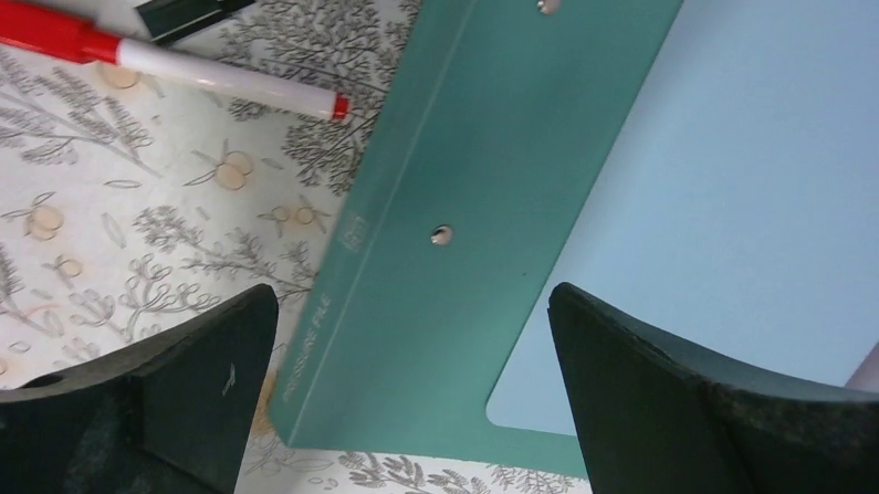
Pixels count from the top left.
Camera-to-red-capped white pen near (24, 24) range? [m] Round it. Its depth is about 0.14 m.
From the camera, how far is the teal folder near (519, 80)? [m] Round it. Approximately 0.17 m.
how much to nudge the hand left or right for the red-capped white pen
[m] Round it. Best guess: 0.11 m left.
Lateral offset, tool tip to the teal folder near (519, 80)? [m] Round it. 0.04 m right, approximately.
